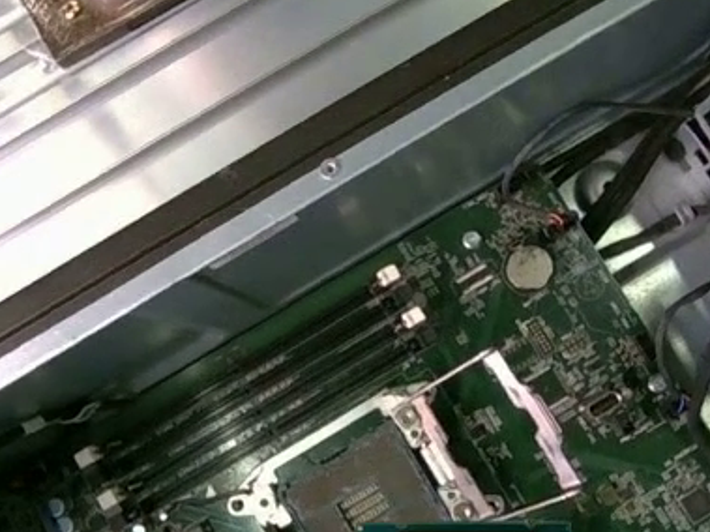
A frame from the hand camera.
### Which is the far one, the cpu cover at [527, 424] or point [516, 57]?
Between point [516, 57] and the cpu cover at [527, 424], the one that lies farther from the camera is the cpu cover at [527, 424].

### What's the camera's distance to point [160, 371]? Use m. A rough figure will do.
Seen from the camera, point [160, 371] lies at a depth of 0.33 meters.

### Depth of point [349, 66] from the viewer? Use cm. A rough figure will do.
Point [349, 66] lies at roughly 37 centimeters from the camera.

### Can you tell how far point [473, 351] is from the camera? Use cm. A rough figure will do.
Point [473, 351] appears at a camera distance of 32 centimeters.

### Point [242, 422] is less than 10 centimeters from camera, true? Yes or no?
No.

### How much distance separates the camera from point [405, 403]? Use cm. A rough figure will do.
Measured from the camera, point [405, 403] is 31 centimeters away.

